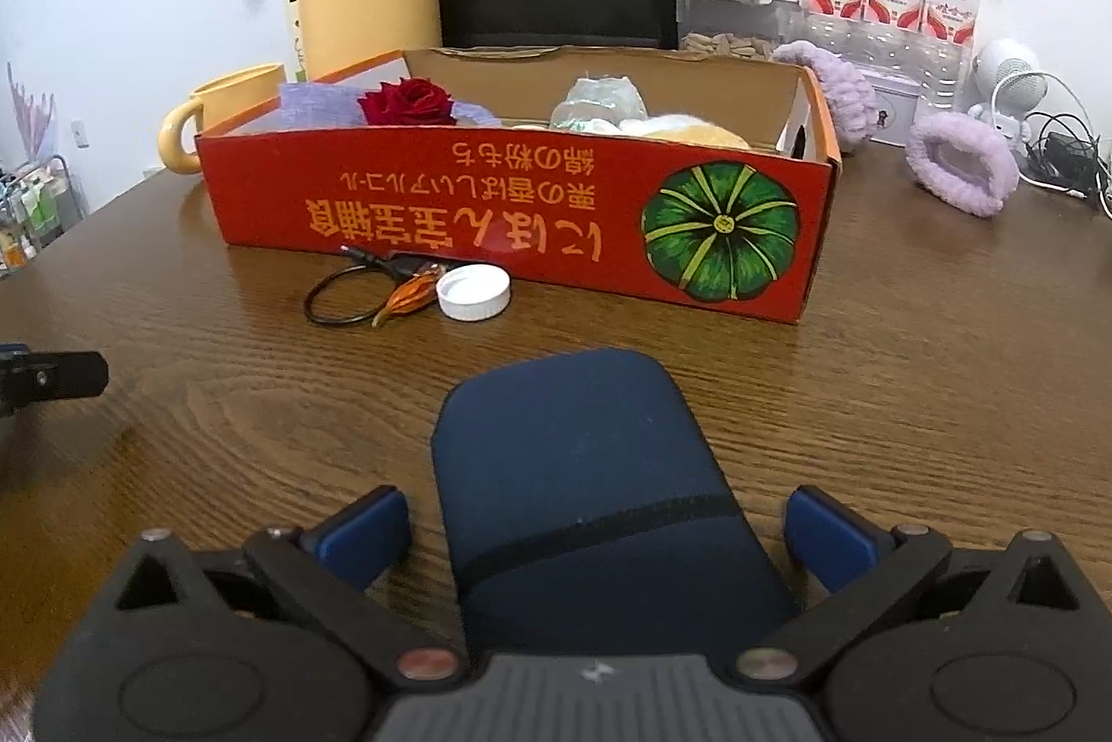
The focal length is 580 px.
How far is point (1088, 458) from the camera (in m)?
0.167
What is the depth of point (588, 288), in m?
0.248
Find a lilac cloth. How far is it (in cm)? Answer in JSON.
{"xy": [312, 103], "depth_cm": 28.5}
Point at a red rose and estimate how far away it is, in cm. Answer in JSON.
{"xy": [406, 100], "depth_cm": 29.0}
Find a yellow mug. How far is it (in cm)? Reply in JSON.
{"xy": [210, 115], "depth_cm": 39.2}
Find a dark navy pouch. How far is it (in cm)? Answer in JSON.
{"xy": [591, 497], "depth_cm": 12.2}
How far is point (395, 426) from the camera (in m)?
0.185
